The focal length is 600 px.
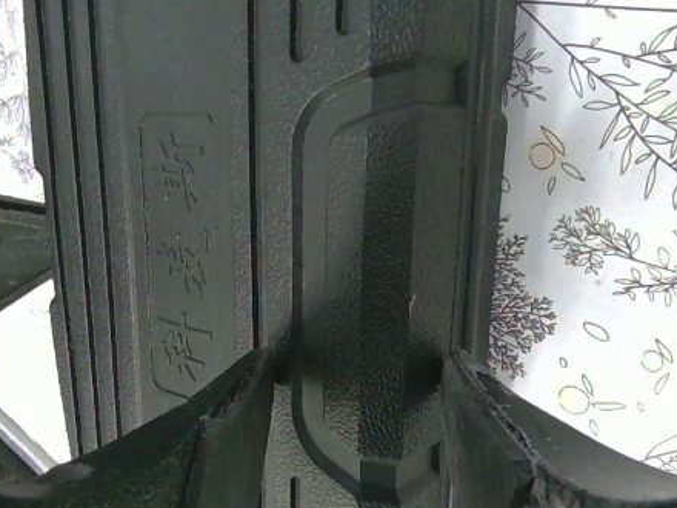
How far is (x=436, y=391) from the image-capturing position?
0.450 ft

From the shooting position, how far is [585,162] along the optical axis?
0.163m

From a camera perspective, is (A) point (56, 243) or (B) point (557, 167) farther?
(A) point (56, 243)

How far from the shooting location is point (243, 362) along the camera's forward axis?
5.18 inches

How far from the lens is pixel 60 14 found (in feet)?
0.570

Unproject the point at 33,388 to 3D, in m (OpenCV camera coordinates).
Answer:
(-0.184, 0.081, 0.363)

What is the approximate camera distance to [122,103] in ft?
0.543

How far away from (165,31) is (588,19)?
10.8 centimetres

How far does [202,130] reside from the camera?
149 millimetres

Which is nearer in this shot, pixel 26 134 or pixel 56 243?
pixel 56 243

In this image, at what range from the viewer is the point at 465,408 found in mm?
112

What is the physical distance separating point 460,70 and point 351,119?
0.025 m

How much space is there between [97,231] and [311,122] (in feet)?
0.292

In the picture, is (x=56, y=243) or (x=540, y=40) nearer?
(x=540, y=40)

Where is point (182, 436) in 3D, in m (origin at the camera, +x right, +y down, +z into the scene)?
(-0.023, 0.027, 0.089)

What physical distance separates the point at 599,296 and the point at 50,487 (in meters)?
0.147

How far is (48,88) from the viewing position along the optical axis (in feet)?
0.613
